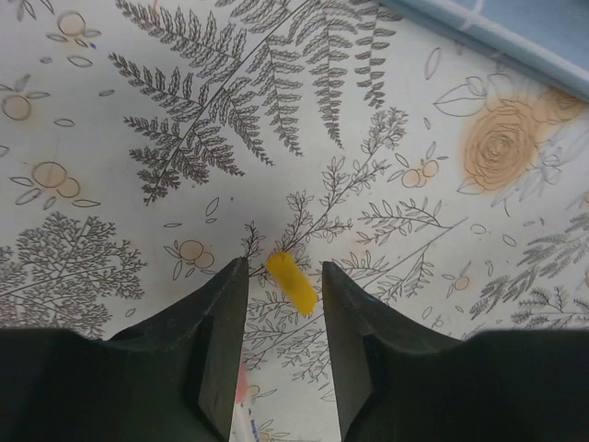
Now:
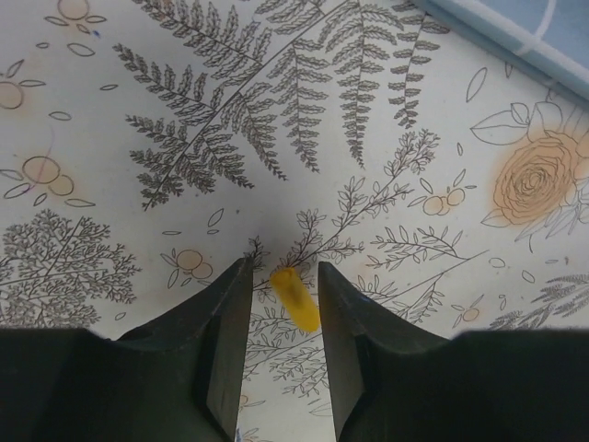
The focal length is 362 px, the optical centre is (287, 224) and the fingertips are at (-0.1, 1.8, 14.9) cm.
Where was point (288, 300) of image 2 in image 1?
[286, 283]
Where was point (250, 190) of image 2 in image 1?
[242, 177]
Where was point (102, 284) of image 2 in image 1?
[111, 281]
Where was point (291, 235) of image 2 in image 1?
[283, 218]
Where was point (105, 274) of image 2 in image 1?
[113, 272]
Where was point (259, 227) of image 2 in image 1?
[253, 213]
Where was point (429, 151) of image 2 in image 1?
[400, 127]
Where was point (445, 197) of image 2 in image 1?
[421, 169]
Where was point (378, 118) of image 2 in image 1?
[350, 101]
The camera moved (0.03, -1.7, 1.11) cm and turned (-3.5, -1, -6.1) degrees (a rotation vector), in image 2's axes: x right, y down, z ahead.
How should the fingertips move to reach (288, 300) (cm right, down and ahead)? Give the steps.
Same point in image 1: (286, 283)
Lens distortion: small
Corrected for the turn = (286, 283) rotated by (3.5, 1, 6.1) degrees = (287, 260)
Parallax in y = 260 − 300 = -40 px
Pixels from centre = 260 − 224 = 36 px
Depth = (focal length × move down − pixels from centre × move ahead) / parallax = (362 × (-1.7) − 36 × 1.11) / (-40) = (-615.4 − 39.96) / (-40) = -655.36 / (-40) = 16.4 cm
Right of the camera = (x − centre x) × depth / focal length = (288 − 287) × 16.4 / 362 = 0.0 cm
Down from the camera = (y − centre y) × depth / focal length = (300 − 224) × 16.4 / 362 = 3.4 cm
From the fingertips = (right, down, depth) − fingertips = (0.0, 3.4, 16.4) − (-0.1, 1.8, 14.9) = (0.1, 1.6, 1.5) cm
Would the fingertips close on that exact spot? no
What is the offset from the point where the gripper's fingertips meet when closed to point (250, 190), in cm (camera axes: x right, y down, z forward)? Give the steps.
Same point in image 1: (242, 177)
Lens distortion: small
Corrected for the turn = (242, 177) rotated by (3.5, 1, 6.1) degrees = (254, 150)
Parallax in y = 150 − 190 = -40 px
Pixels from centre = 150 − 224 = -74 px
Depth = (focal length × move down − pixels from centre × move ahead) / parallax = (362 × (-1.7) − (-74) × 1.11) / (-40) = (-615.4 − (-82.14)) / (-40) = -533.26 / (-40) = 13.3 cm
Right of the camera = (x − centre x) × depth / focal length = (250 − 287) × 13.3 / 362 = -1.4 cm
Down from the camera = (y − centre y) × depth / focal length = (190 − 224) × 13.3 / 362 = -1.2 cm
From the fingertips = (right, down, depth) − fingertips = (-1.4, -1.2, 13.3) − (-0.1, 1.8, 14.9) = (-1.3, -3.0, -1.6) cm
Would the fingertips close on that exact spot? no
